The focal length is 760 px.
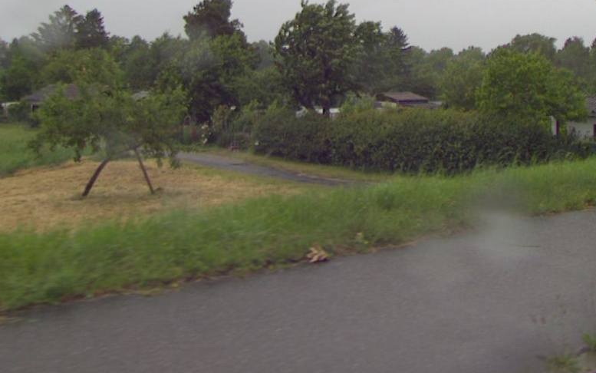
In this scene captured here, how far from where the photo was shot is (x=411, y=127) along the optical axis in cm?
2549

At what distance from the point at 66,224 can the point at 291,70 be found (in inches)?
791

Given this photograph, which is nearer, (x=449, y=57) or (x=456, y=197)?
(x=456, y=197)

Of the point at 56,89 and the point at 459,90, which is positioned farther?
the point at 459,90

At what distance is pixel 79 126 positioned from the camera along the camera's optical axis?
18.3 metres

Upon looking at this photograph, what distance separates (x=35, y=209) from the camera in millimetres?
17357

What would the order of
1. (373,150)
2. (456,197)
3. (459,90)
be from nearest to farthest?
(456,197) → (373,150) → (459,90)

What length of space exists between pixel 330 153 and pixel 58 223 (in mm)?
15761

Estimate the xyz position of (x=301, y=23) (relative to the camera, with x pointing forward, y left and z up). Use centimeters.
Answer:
(3286, -13, 690)

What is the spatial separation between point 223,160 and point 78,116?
42.7ft

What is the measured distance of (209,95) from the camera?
50055 millimetres

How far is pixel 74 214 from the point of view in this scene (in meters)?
16.4

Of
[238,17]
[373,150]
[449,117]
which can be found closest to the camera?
[449,117]

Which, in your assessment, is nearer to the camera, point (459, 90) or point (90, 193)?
point (90, 193)

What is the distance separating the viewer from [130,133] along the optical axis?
19.2 meters

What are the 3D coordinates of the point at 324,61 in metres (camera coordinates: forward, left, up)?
(31.13, -1.10, 5.00)

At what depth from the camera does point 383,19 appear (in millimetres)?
34863

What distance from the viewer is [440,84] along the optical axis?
30016mm

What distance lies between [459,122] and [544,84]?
9.41 feet

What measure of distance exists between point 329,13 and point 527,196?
24951 millimetres

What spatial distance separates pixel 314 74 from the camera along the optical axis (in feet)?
105

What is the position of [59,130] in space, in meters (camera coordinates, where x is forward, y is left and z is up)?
(18.00, 5.65, 1.28)

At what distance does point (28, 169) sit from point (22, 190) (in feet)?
24.5
